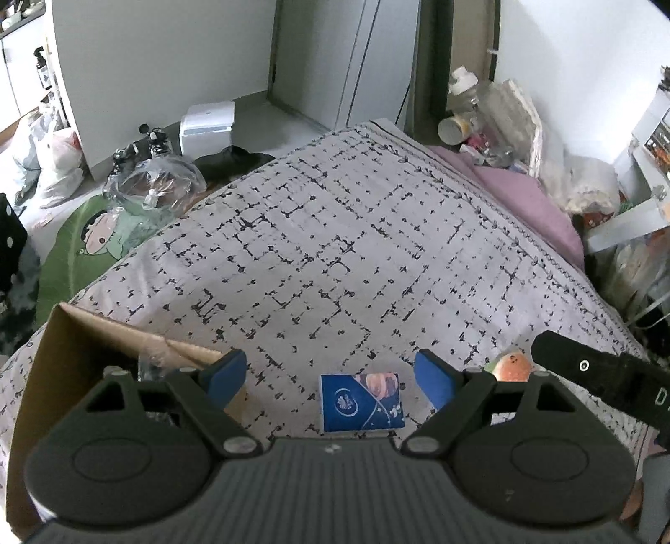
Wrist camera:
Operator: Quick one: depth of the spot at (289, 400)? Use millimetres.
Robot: 257 mm.
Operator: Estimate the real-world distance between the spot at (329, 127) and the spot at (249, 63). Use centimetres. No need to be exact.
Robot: 48 cm.
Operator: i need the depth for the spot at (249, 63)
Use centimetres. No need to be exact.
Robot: 111 cm.
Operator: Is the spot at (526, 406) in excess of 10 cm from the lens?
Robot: No.
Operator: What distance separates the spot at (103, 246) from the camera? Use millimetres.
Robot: 782 mm.
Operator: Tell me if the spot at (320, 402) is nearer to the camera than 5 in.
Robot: No.
